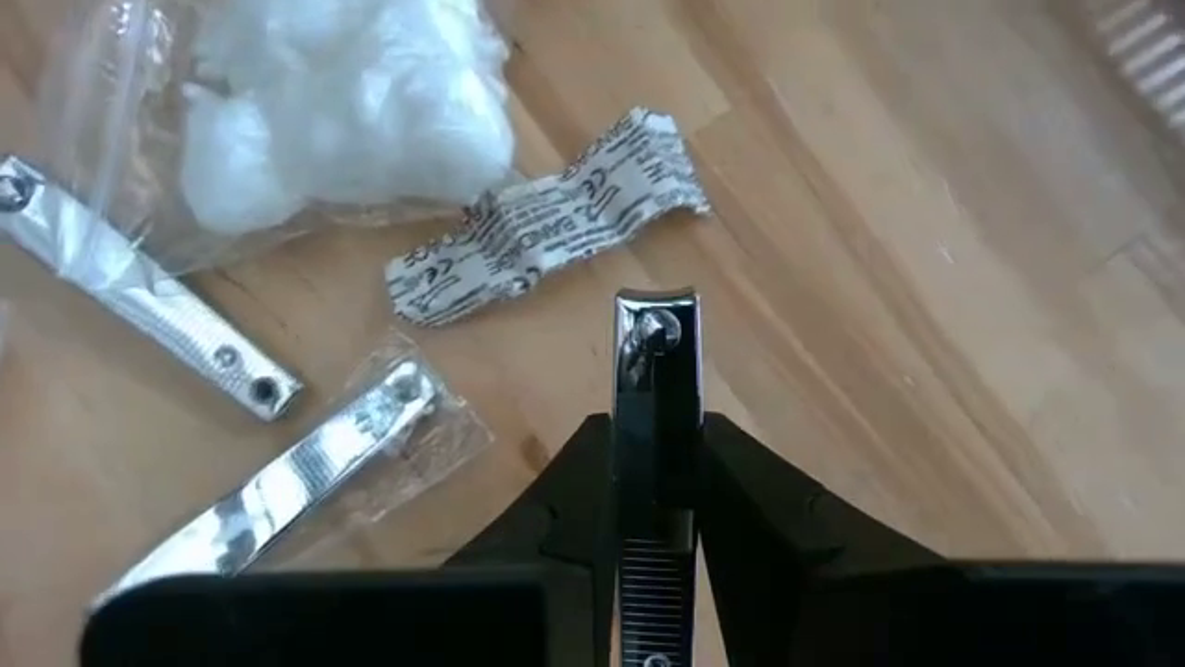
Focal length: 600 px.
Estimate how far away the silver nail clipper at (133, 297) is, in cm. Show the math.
Physical span ≈ 1.3 cm
Edges: (120, 315), (156, 266)
Span in pixels = sqrt((156 - 120)^2 + (315 - 266)^2) = 61 px
Depth = focal length * physical span / span in pixels = 600 * 1.3 / 61 = 12.8 cm
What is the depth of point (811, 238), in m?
0.15
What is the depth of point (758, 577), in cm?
6.9
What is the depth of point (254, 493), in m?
0.13
